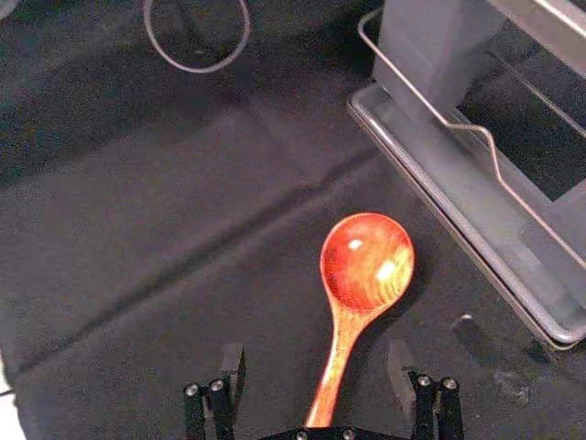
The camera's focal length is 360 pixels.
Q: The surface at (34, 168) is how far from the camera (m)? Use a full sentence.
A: From where the picture was taken, the surface at (34, 168) is about 0.322 m away.
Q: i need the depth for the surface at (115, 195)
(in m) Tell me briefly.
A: The surface at (115, 195) sits 0.306 m from the camera.
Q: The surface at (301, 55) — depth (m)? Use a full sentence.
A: The camera sees the surface at (301, 55) at a depth of 0.351 m.
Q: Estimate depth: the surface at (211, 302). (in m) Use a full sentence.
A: The camera sees the surface at (211, 302) at a depth of 0.264 m.
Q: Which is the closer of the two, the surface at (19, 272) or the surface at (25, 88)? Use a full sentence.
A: Checking the surface at (19, 272) against the surface at (25, 88), the one with less depth is the surface at (19, 272).
